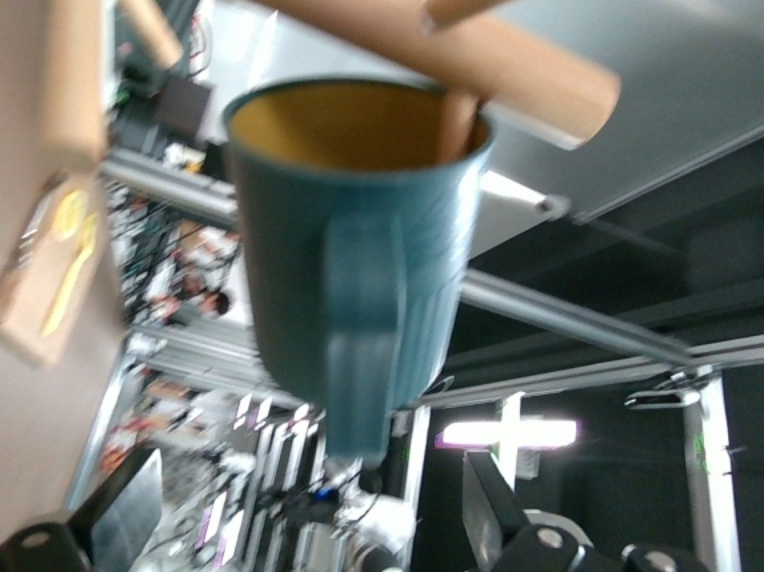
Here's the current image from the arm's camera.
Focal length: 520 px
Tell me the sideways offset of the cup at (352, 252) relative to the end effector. right by 1.2 cm
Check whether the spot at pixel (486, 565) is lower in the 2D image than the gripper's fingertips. yes
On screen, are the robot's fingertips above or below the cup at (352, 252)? below
